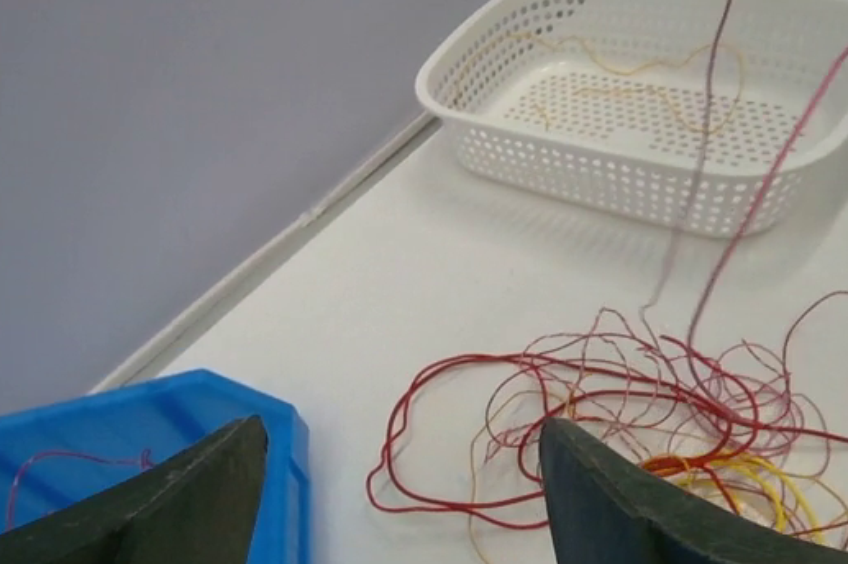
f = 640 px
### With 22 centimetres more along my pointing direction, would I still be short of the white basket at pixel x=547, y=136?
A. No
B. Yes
B.

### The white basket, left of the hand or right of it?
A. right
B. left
A.

